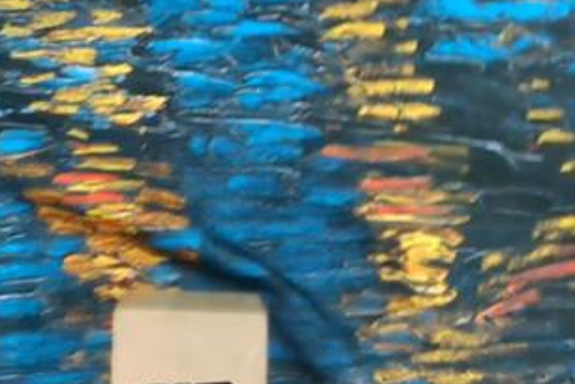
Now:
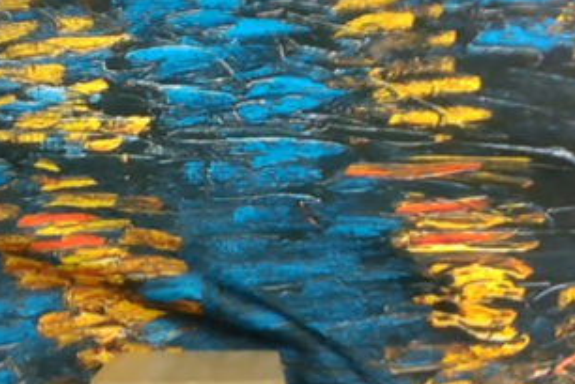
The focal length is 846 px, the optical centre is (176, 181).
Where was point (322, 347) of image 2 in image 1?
[293, 292]
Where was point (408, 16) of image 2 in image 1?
[380, 26]
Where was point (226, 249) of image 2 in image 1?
[220, 210]
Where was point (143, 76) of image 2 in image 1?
[162, 63]
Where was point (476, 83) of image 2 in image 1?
[430, 85]
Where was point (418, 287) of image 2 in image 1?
[372, 248]
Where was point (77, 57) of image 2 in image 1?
[107, 44]
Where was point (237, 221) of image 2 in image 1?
[231, 188]
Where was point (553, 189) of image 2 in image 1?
[485, 175]
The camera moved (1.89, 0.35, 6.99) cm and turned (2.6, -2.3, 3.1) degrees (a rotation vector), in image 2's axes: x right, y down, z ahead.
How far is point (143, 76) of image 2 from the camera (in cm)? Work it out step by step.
Same point in image 1: (162, 63)
Lens distortion: small
With the camera's turn undone = (162, 63) rotated by (-2.6, 2.3, -3.1) degrees = (191, 102)
Disparity in x = 191 - 143 = 48 px
Pixels from centre = 191 - 176 = 15 px
Depth = (focal length * move right - pixels from centre * move ahead) / disparity = (846 * 1.89 - 15 * 6.99) / 48 = (1598.94 - 104.85) / 48 = 1494.09 / 48 = 31.1 cm
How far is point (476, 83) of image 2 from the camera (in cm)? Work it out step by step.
Same point in image 1: (430, 85)
Lens distortion: small
With the camera's turn undone = (430, 85) rotated by (-2.6, 2.3, -3.1) degrees = (462, 108)
Disparity in y = 108 - 83 = 25 px
Pixels from centre = 108 - 181 = -73 px
Depth = (focal length * move down - pixels from centre * move ahead) / disparity = (846 * 0.35 - (-73) * 6.99) / 25 = (296.1 - (-510.27)) / 25 = 806.37 / 25 = 32.3 cm
